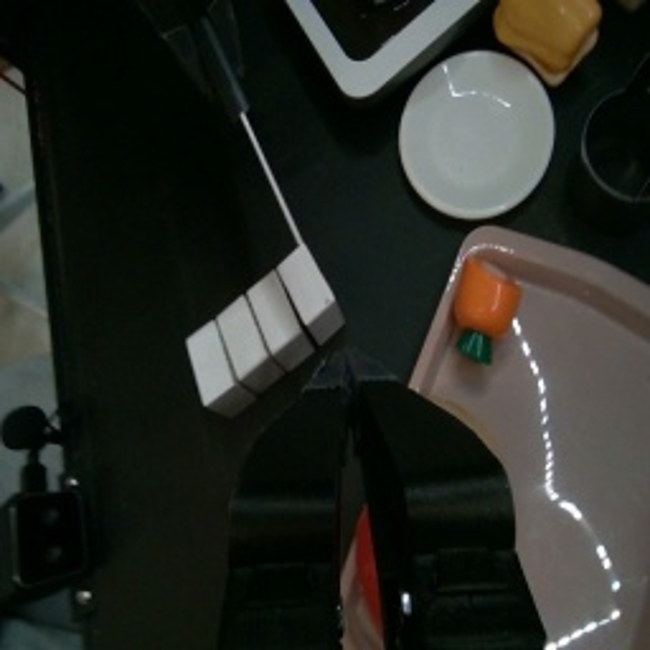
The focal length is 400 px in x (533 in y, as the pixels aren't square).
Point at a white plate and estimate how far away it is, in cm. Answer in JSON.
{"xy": [478, 133], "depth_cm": 27.5}
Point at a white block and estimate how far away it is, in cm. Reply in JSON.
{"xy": [283, 336], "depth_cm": 24.6}
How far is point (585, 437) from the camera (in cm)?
21.5
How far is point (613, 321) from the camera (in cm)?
22.6
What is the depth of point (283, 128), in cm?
32.5
